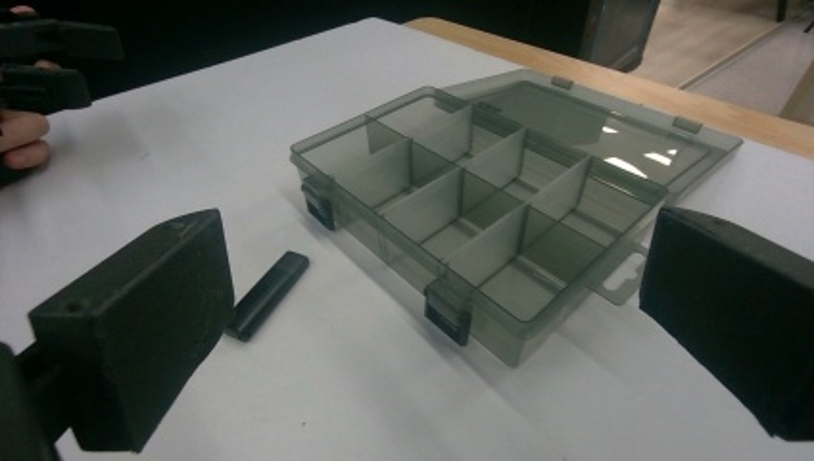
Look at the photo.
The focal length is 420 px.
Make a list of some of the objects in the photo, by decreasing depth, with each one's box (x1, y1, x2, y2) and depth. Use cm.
- black USB stick: [225, 252, 309, 342]; 23.6 cm
- clear plastic compartment box: [292, 71, 741, 367]; 23.6 cm

